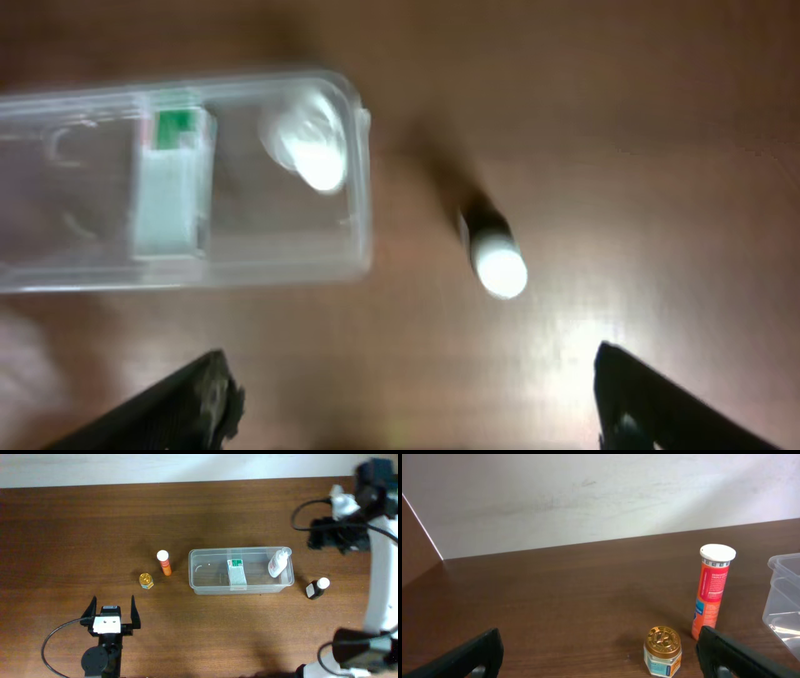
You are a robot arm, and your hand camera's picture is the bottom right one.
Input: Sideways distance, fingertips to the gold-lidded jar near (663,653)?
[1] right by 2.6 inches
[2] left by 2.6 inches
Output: [1]
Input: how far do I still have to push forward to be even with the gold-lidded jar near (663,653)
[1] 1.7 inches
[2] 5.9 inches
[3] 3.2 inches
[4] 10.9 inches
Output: [3]
